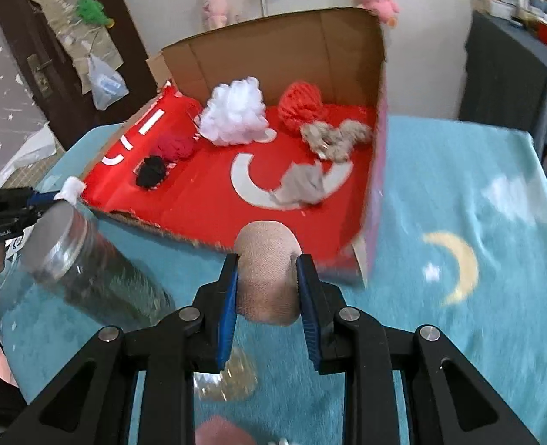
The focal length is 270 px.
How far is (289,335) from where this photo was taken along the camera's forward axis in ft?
0.603

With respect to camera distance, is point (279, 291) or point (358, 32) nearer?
point (279, 291)

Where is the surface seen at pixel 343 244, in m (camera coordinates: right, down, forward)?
(0.057, 0.018, 0.213)

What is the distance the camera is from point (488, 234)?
0.590ft

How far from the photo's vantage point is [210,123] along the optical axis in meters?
0.306

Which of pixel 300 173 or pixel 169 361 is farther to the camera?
pixel 300 173

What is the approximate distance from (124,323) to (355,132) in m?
0.278

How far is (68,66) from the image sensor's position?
36.38 inches

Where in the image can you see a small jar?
[226, 378]

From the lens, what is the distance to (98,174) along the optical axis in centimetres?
31.9

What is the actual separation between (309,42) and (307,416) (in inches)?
15.06

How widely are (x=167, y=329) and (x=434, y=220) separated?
22.1 centimetres

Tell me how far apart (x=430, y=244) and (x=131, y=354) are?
0.708 feet

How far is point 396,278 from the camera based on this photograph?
188 millimetres

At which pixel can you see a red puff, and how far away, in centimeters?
(302, 106), 29.1 centimeters

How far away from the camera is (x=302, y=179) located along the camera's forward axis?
0.250m

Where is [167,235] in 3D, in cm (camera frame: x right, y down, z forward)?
(-9.0, 1.2, 21.7)

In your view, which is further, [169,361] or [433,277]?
[433,277]

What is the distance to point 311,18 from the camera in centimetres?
25.5
